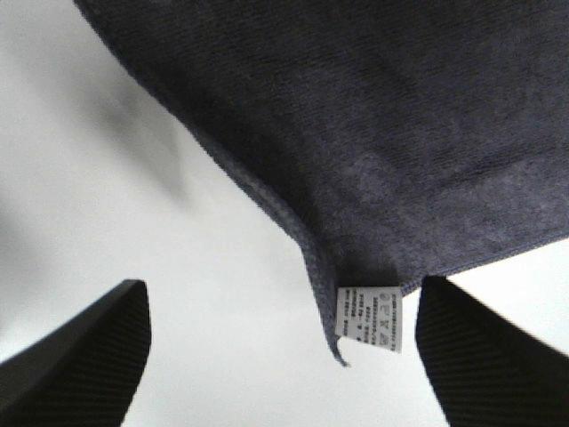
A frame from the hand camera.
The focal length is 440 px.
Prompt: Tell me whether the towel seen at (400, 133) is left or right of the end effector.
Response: Right.

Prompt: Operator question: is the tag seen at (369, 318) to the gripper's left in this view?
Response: No.

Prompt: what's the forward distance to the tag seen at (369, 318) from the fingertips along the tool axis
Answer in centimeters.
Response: 4.3 centimeters.

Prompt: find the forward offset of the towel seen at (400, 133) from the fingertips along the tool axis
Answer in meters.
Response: 0.048 meters.

